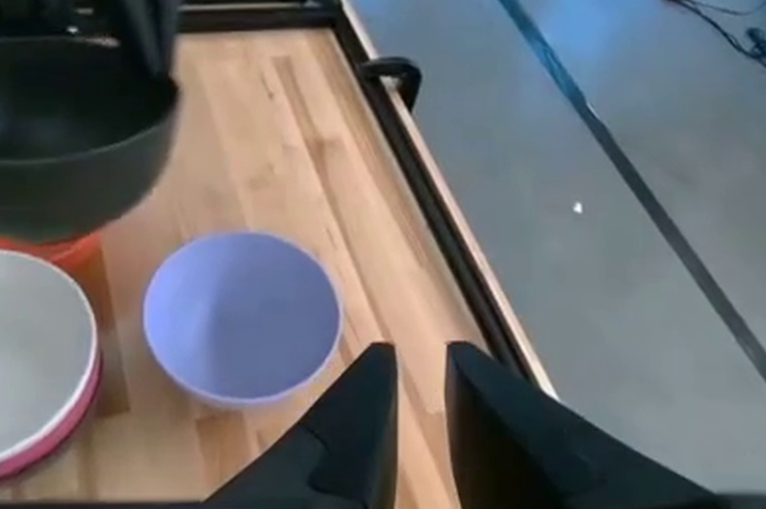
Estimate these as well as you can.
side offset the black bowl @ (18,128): Left: 219 millimetres
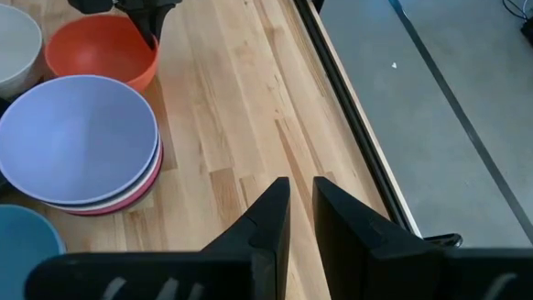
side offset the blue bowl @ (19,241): Left: 330 millimetres
